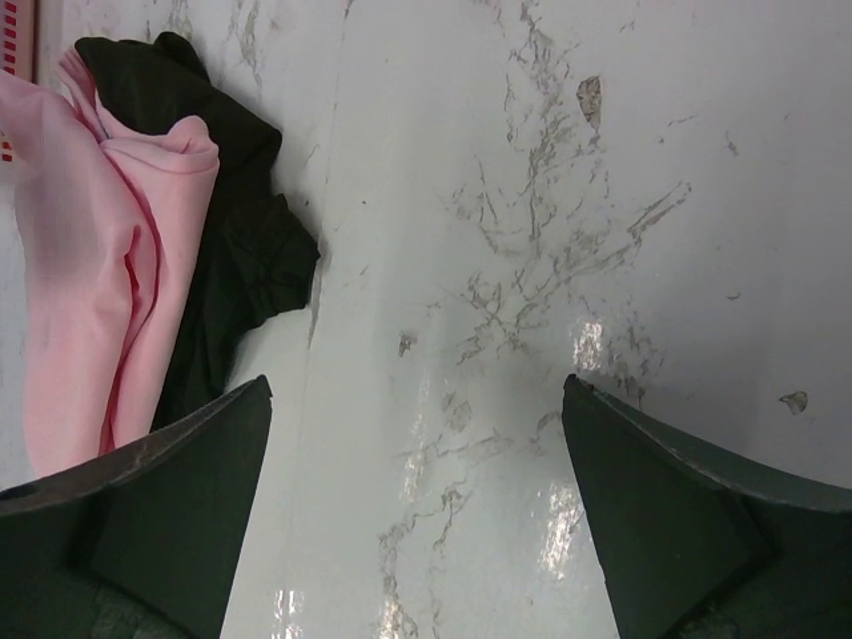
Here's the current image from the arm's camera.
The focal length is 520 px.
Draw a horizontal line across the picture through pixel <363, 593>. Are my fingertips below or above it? above
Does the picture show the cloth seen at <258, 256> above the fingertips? yes
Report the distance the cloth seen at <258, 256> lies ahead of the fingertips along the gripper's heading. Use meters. 0.086 meters
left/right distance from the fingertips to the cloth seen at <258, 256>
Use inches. left: 2.7 inches
